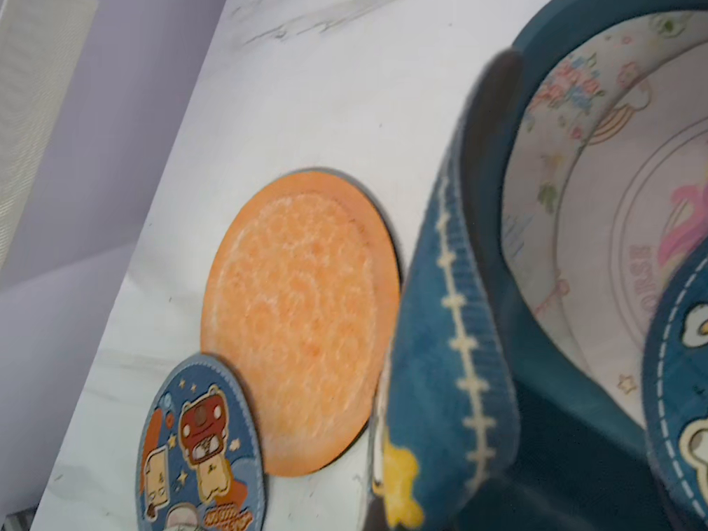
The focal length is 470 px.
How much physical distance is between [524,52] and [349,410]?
23.1cm

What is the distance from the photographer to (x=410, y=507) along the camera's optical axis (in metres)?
0.078

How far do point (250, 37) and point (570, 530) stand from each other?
47.6 centimetres

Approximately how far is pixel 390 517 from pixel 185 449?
400mm

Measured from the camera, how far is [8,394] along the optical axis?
0.569 metres

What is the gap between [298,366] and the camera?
36.2 cm

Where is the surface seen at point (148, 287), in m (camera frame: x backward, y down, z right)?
(-0.525, 0.021, -0.212)

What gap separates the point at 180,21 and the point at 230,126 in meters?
0.144

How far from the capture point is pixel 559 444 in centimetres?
23.5

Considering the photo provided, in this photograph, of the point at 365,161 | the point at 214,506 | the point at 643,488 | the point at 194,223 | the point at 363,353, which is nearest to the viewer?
the point at 643,488

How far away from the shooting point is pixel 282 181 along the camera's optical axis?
407 mm

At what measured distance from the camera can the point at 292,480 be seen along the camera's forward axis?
0.355 meters

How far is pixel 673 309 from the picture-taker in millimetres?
200

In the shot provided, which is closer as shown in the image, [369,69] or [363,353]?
[363,353]

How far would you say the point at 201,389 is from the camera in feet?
1.399

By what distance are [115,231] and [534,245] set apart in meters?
0.489

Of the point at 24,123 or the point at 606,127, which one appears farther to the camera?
the point at 24,123

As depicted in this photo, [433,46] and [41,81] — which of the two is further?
[41,81]

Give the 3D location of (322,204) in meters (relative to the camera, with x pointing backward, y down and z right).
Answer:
(-0.373, -0.045, -0.022)

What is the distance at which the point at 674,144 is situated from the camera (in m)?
0.198

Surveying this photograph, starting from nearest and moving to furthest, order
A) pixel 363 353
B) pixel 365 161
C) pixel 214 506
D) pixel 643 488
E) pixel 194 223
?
pixel 643 488, pixel 363 353, pixel 365 161, pixel 214 506, pixel 194 223

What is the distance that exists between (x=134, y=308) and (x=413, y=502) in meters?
0.519

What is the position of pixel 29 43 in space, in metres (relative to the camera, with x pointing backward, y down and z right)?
(-0.348, -0.143, -0.220)
